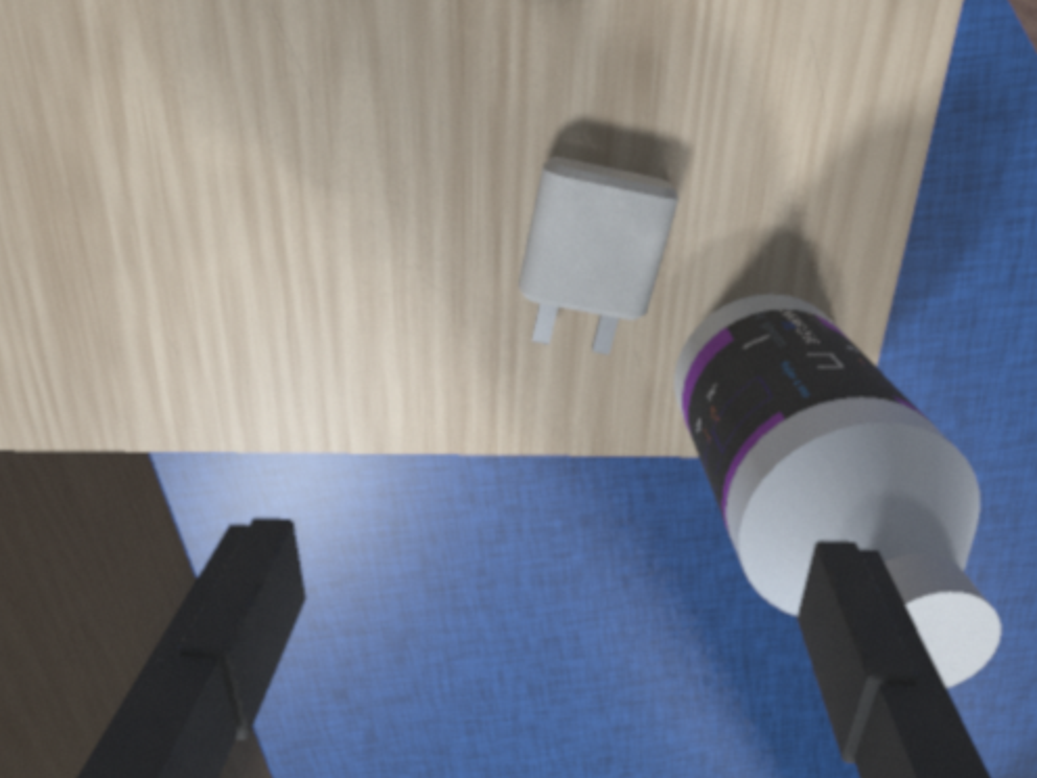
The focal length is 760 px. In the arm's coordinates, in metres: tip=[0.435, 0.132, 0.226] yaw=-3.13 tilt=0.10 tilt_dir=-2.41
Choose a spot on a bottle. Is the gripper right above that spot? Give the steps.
Bottle: at (833, 467)
Going straight down, the gripper lands at: (534, 285)
Offset right in the image ≈ 0.074 m
Offset up in the image ≈ -0.012 m
Image right, in the arm's axes = (cos(yaw), sin(yaw)) = (cos(-3.13), sin(-3.13)) = (-1.000, -0.012)
Image up, in the arm's axes = (-sin(yaw), cos(yaw)) = (0.012, -1.000)
Move = offset right × image right + offset up × image up = 0.074 × (-1.000, -0.012) + (-0.012) × (0.012, -1.000) = (-0.074, 0.011) m
Goal = tip + move = (0.435, 0.132) + (-0.074, 0.011) = (0.361, 0.143) m
Length of the move = √((-0.074)² + 0.011²) = 0.075 m
Lined up (within 0.02 m)? 0.075 ≥ 0.02, so no
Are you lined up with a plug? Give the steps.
Plug: at (594, 245)
Going straight down, the gripper lands at: (534, 285)
Offset right in the image ≈ 0.019 m
Offset up in the image ≈ 0.021 m
Image right, in the arm's axes = (cos(yaw), sin(yaw)) = (cos(-3.13), sin(-3.13)) = (-1.000, -0.012)
Image up, in the arm's axes = (-sin(yaw), cos(yaw)) = (0.012, -1.000)
Move = offset right × image right + offset up × image up = 0.019 × (-1.000, -0.012) + 0.021 × (0.012, -1.000) = (-0.019, -0.021) m
Goal = tip + move = (0.435, 0.132) + (-0.019, -0.021) = (0.416, 0.111) m
Length of the move = √((-0.019)² + (-0.021)²) = 0.028 m
Lined up (within 0.02 m)? 0.028 ≥ 0.02, so no
